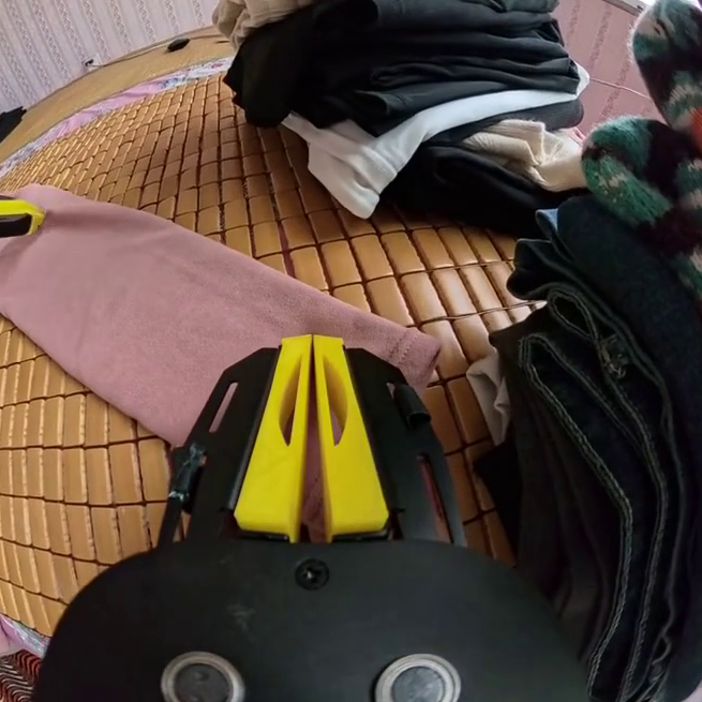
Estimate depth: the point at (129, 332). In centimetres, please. approx. 15.8cm
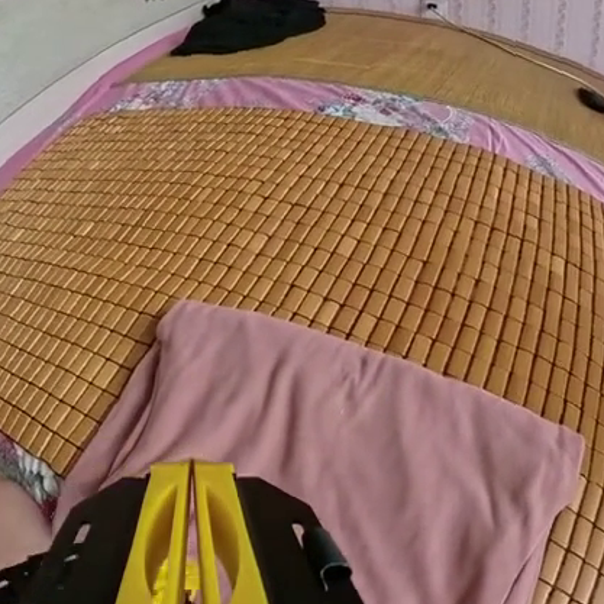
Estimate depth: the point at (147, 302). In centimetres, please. approx. 49.1cm
